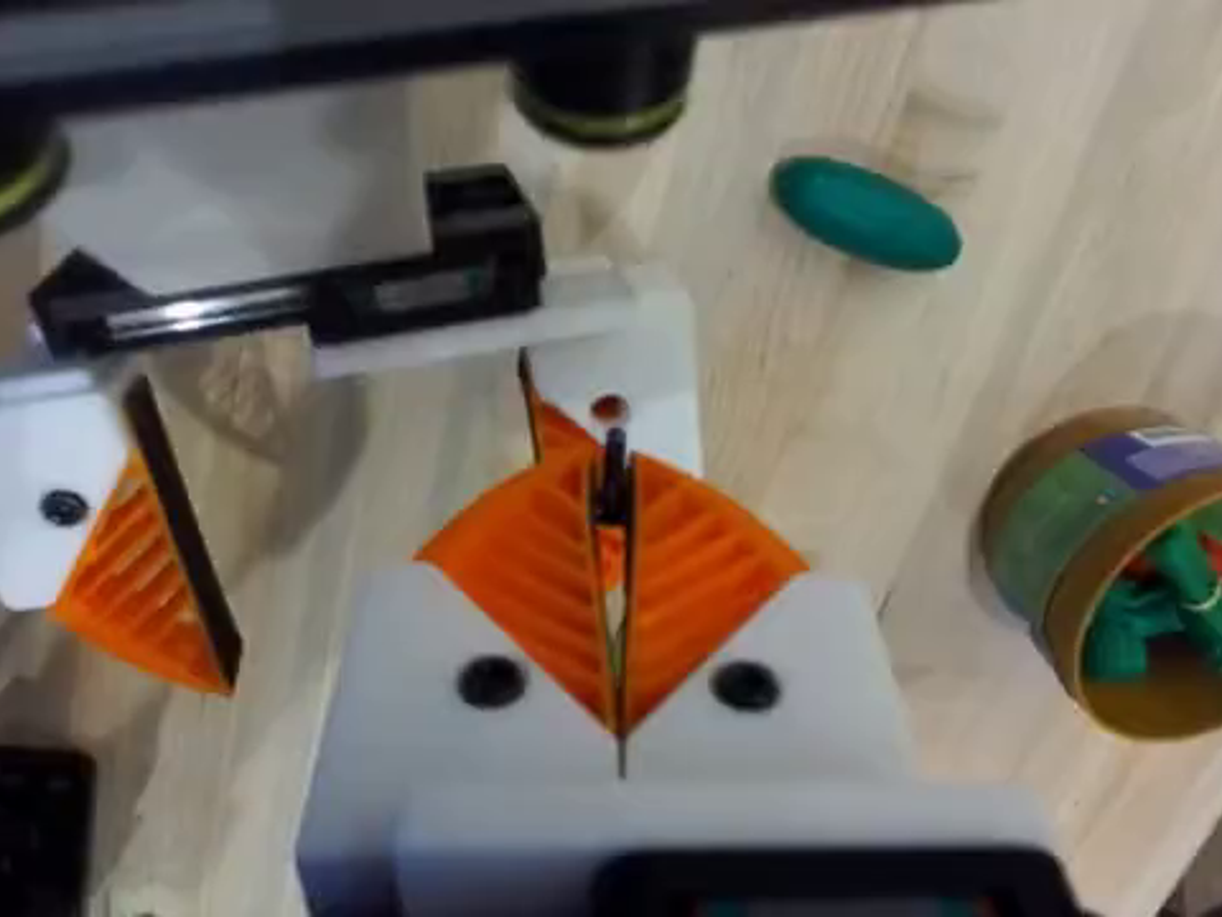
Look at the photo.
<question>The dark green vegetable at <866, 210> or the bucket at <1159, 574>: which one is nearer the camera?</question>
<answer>Should be the dark green vegetable.</answer>
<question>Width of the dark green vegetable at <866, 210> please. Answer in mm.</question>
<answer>Something like 34 millimetres.</answer>
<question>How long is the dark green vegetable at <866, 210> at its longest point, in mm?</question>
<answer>Somewhere around 89 millimetres.</answer>
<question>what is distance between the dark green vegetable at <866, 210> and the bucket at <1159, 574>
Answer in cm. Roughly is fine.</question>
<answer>About 23 centimetres, straight-line.</answer>
